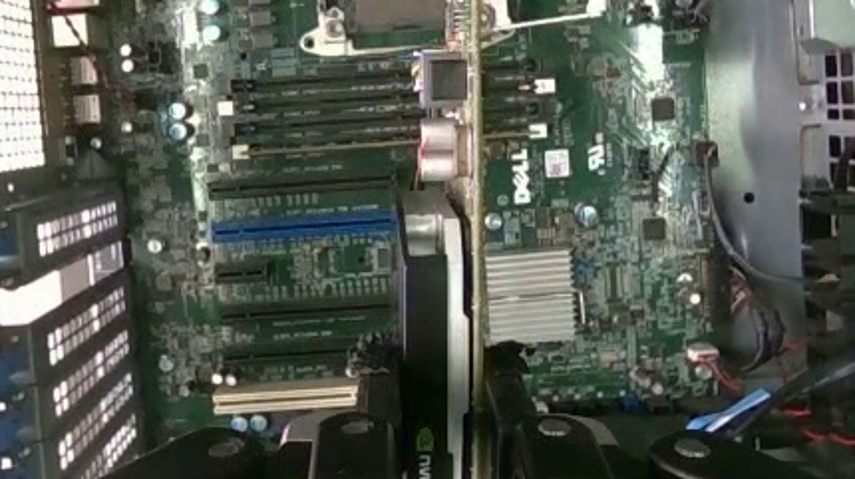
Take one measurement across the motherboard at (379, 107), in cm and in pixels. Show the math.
Physical span ≈ 30.1 cm
Edge pixels: (74, 126), (701, 87)
Span in pixels = √((701 − 74)² + (126 − 87)²) = 628 px
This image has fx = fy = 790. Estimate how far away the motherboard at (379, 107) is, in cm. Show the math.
Depth = focal length × physical span / span in pixels = 790 × 30.1 / 628 = 37.9 cm
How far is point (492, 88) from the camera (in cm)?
37.7
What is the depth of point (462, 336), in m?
0.138
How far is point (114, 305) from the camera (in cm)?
35.7
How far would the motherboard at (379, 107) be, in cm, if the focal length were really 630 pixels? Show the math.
Depth = focal length × physical span / span in pixels = 630 × 30.1 / 628 = 30.2 cm
